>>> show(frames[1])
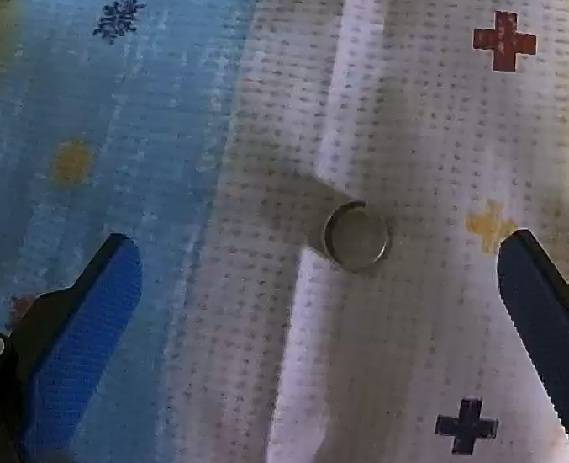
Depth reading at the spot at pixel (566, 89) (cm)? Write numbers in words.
Fourteen centimetres.
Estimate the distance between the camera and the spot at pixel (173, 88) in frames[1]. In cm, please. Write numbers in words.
Sixteen centimetres.
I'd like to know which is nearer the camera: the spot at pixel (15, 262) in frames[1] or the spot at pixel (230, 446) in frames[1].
The spot at pixel (230, 446) in frames[1].
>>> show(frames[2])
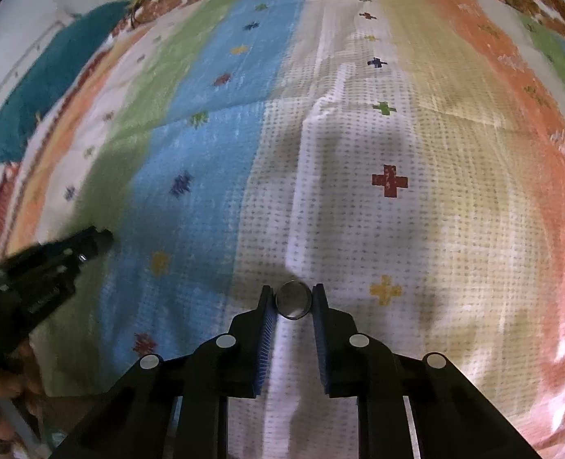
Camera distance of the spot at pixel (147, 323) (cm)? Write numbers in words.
Fourteen centimetres.
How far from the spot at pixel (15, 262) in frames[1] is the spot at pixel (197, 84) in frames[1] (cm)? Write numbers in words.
Nine centimetres.
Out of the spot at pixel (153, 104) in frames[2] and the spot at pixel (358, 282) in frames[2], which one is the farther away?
The spot at pixel (153, 104) in frames[2].
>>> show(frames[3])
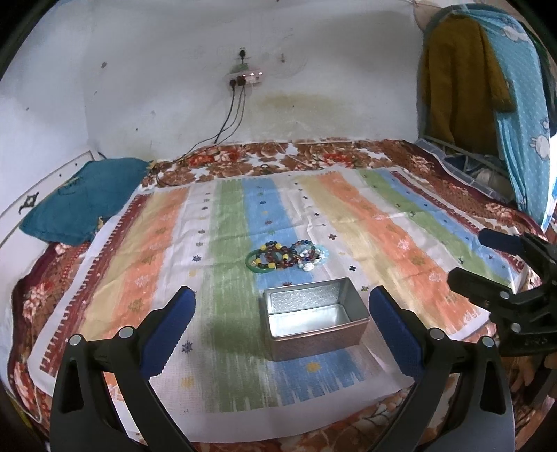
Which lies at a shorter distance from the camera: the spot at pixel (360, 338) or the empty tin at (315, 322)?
The spot at pixel (360, 338).
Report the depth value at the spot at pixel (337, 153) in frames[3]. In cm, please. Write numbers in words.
One hundred three centimetres.
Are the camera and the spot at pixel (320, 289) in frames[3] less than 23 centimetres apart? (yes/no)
No.
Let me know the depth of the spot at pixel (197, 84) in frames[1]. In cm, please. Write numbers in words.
Sixteen centimetres.
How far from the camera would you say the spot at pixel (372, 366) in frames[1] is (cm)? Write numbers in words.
Fourteen centimetres.
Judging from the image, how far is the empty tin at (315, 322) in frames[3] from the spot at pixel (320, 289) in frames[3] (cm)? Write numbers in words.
Six centimetres.
